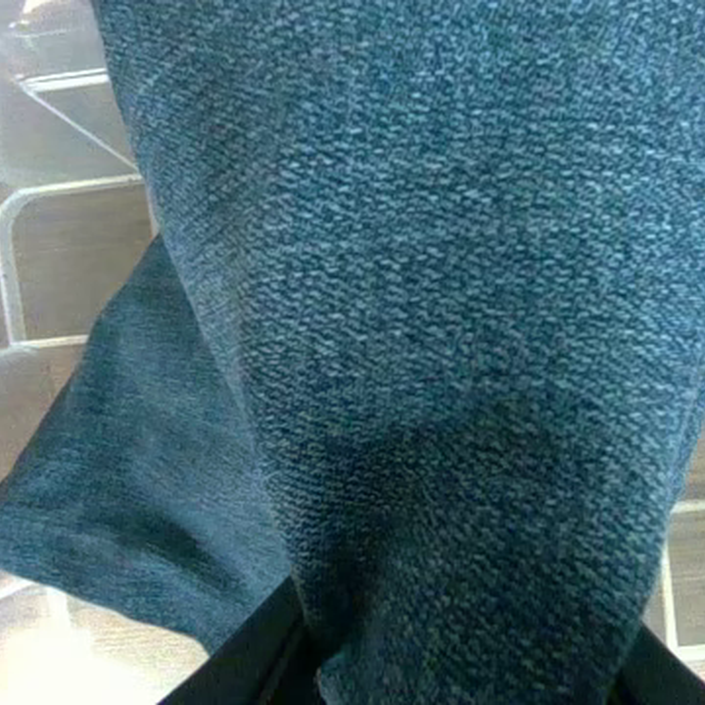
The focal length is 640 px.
wrist cam up-down from the tool axis to the teal garment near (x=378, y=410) (centimetres; count down as positive) ... -3.5
side shift to align with the teal garment (centimetres; use signs: + is right) ... -0.7
measured depth of the teal garment (centimetres) ... 7.2
